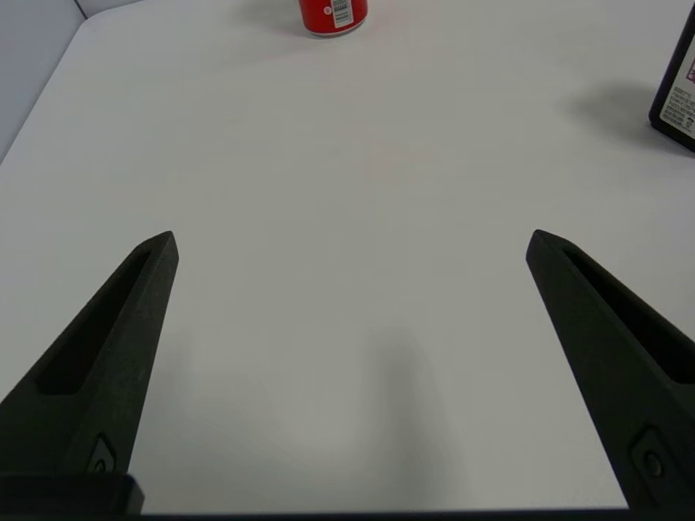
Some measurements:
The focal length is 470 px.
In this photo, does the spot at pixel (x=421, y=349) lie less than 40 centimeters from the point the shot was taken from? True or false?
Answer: true
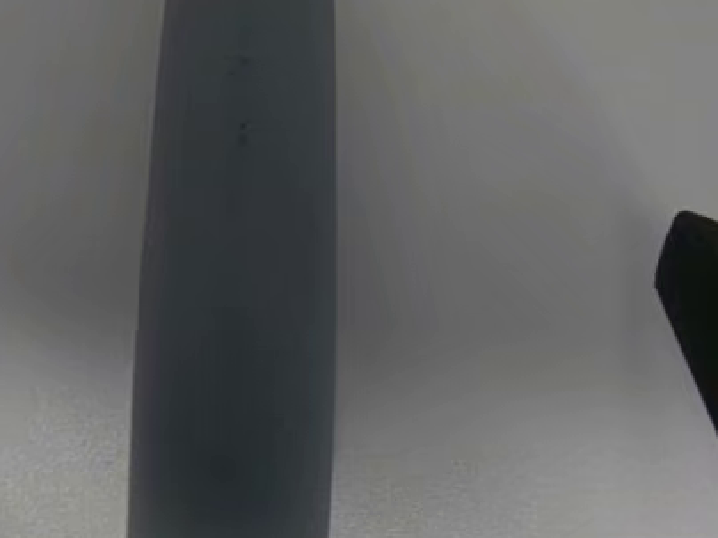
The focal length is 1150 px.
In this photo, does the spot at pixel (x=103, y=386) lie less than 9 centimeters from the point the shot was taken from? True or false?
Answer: false
